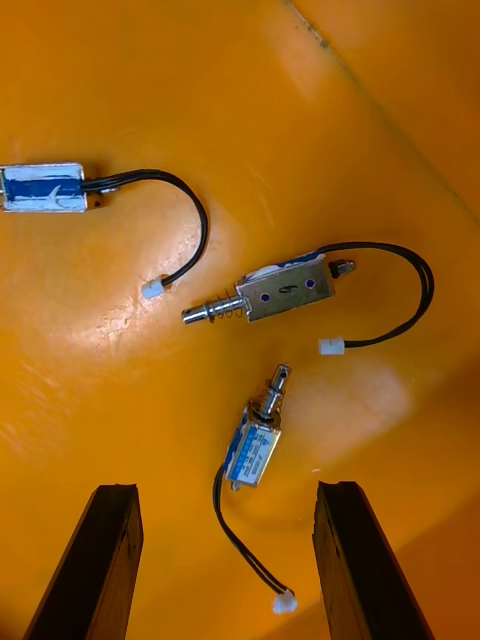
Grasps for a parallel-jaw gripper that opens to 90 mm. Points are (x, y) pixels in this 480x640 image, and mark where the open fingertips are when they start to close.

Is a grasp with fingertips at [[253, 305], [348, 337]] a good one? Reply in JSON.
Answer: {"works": false, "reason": "misses"}

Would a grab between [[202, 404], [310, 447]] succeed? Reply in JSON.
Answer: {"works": true}

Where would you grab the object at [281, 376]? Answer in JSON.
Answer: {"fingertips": [[213, 411], [299, 440]]}

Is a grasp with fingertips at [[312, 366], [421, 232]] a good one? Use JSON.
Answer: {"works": true}

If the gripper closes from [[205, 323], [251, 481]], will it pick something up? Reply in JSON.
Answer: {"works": false, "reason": "finger_hits_object"}

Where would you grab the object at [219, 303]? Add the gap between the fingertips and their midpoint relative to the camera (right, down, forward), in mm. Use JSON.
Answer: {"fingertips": [[275, 225], [320, 372]], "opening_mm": 58, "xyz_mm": [25, -3, 142]}

